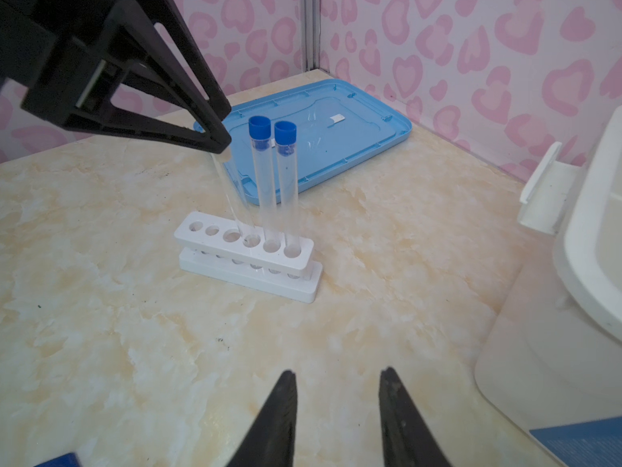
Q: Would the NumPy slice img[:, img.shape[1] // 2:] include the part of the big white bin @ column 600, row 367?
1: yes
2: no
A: 1
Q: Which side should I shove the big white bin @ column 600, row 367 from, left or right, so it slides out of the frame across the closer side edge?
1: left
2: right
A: 1
